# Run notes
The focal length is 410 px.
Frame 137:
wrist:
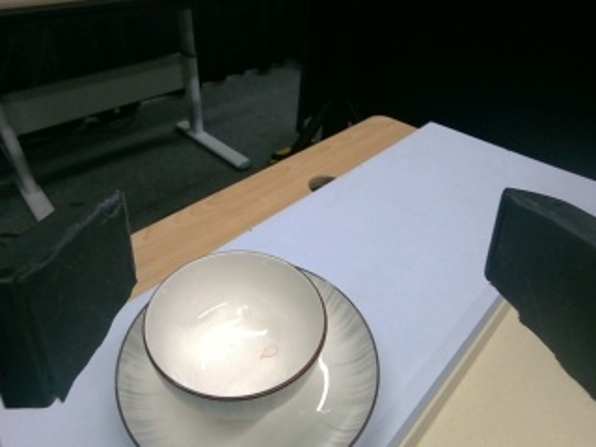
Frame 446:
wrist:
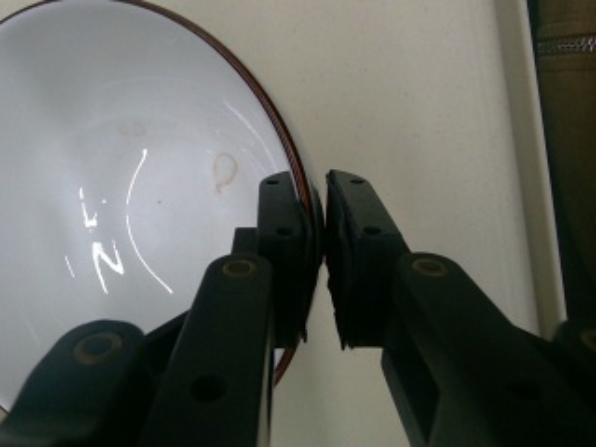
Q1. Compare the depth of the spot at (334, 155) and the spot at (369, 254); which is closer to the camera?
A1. spot at (369, 254)

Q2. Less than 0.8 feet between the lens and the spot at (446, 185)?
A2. yes

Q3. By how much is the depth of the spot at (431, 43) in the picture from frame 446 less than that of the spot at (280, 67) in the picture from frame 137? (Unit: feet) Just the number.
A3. 8.7

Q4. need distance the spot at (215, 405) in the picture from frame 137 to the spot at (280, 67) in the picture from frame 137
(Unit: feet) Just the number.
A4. 9.4

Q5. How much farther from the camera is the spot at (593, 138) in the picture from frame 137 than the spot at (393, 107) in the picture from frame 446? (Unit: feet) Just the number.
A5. 2.2

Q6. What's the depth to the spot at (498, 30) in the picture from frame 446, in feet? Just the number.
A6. 0.5

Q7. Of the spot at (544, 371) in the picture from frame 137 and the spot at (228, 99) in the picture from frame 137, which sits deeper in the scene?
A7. spot at (228, 99) in the picture from frame 137

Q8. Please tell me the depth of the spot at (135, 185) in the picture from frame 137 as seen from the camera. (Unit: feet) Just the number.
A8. 5.5

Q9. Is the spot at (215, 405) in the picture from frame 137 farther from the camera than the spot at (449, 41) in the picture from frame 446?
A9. yes

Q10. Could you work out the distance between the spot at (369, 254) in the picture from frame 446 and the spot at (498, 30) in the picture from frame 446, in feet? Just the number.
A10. 0.4

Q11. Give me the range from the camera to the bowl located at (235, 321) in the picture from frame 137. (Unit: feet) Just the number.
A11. 1.0

